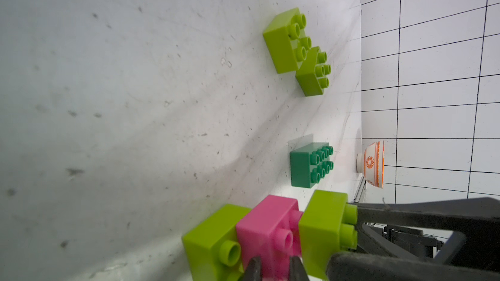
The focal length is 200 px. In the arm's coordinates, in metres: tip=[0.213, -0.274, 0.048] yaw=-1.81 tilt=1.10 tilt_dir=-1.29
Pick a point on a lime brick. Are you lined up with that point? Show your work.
Lime brick: at (328, 235)
Spot straight below the gripper: (266, 264)
Offset right in the picture ≈ 0.016 m
Offset up in the picture ≈ 0.012 m
Picture right, in the arm's axes = (cos(yaw), sin(yaw)) = (cos(-1.81), sin(-1.81)) = (-0.237, -0.972)
Picture up, in the arm's axes = (-sin(yaw), cos(yaw)) = (0.972, -0.237)
Move = offset right * picture right + offset up * picture up = 0.016 * (-0.237, -0.972) + 0.012 * (0.972, -0.237) = (0.008, -0.018) m
Target = tip + move = (0.213, -0.274) + (0.008, -0.018) = (0.221, -0.292) m
Length of the move = sqrt(0.008^2 + (-0.018)^2) = 0.01970 m
Lined up (within 0.02 m)? 0.01970 < 0.02, so yes
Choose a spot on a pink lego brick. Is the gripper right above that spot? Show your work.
Pink lego brick: at (268, 230)
Spot straight below the gripper: (266, 264)
Offset right in the picture ≈ -0.003 m
Offset up in the picture ≈ 0.017 m
Picture right, in the arm's axes = (cos(yaw), sin(yaw)) = (cos(-1.81), sin(-1.81)) = (-0.237, -0.972)
Picture up, in the arm's axes = (-sin(yaw), cos(yaw)) = (0.972, -0.237)
Move = offset right * picture right + offset up * picture up = -0.003 * (-0.237, -0.972) + 0.017 * (0.972, -0.237) = (0.017, -0.001) m
Target = tip + move = (0.213, -0.274) + (0.017, -0.001) = (0.230, -0.275) m
Length of the move = sqrt(0.017^2 + (-0.001)^2) = 0.017 m
Lined up (within 0.02 m)? 0.017 < 0.02, so yes
